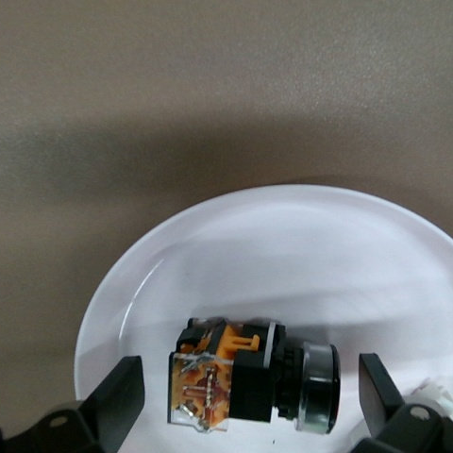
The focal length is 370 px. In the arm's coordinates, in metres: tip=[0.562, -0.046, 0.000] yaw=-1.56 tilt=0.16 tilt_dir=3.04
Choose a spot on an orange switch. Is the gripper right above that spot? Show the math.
Orange switch: at (240, 378)
Spot straight below the gripper: (250, 360)
Offset right in the image ~ -0.002 m
Offset up in the image ~ 0.009 m (measured parallel to the ground, though from here the point appears below the landing spot)
Image right, in the arm's axes = (cos(yaw), sin(yaw)) = (cos(-1.56), sin(-1.56)) = (0.011, -1.000)
Image up, in the arm's axes = (-sin(yaw), cos(yaw)) = (1.000, 0.011)
Move = offset right * image right + offset up * image up = -0.002 * (0.011, -1.000) + 0.009 * (1.000, 0.011) = (0.009, 0.002) m
New position = tip + move = (0.562, -0.046) + (0.009, 0.002) = (0.571, -0.044) m
Distance to move = sqrt(0.009**2 + 0.002**2) = 0.009 m
Lined up (within 0.02 m)? 0.009 < 0.02, so yes
